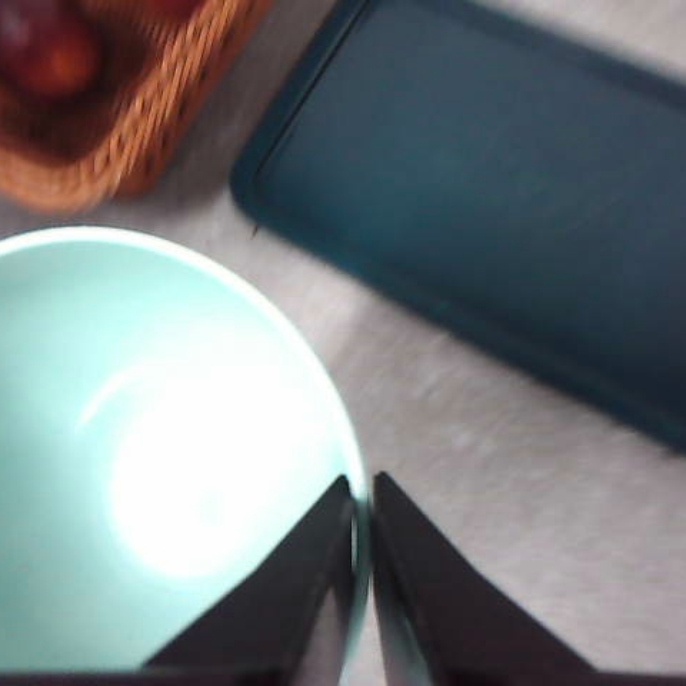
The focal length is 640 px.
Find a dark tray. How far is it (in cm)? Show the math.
Location: (585, 213)
Edges: (474, 341), (619, 61)
Size in the image = sqrt((619 - 474)**2 + (341 - 61)**2) = 315 px
Actual size ~ 15.6 cm
Distance from the camera = focal length * actual size / size in the image = 640 * 15.6 / 315 = 31.7 cm
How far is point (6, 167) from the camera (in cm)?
28.0
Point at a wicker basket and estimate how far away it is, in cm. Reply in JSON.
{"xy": [49, 150], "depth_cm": 34.2}
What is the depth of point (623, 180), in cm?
29.8
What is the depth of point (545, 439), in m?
0.280
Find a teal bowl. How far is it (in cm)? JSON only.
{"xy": [117, 425], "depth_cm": 17.7}
